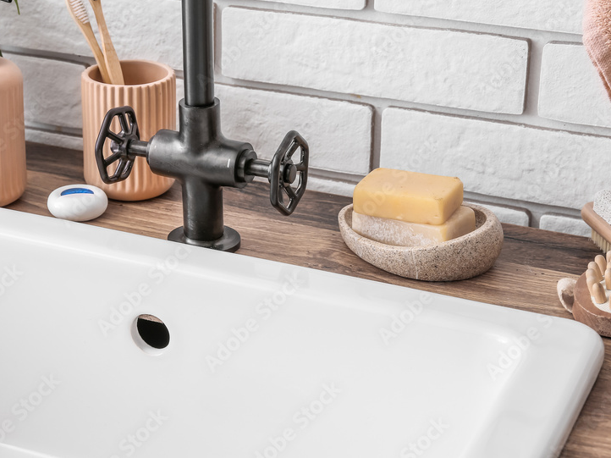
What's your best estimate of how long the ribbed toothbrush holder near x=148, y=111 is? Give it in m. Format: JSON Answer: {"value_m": 0.111}
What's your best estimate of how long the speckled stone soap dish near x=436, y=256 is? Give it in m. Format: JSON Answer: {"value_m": 0.107}
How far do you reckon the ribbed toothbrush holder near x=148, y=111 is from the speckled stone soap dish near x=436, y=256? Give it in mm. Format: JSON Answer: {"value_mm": 255}
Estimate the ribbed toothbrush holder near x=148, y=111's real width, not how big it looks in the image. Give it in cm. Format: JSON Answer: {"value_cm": 7.4}
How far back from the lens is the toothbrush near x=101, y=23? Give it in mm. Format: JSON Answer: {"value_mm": 1066}
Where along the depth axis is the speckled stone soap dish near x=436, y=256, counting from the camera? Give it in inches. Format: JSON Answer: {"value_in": 37.7}
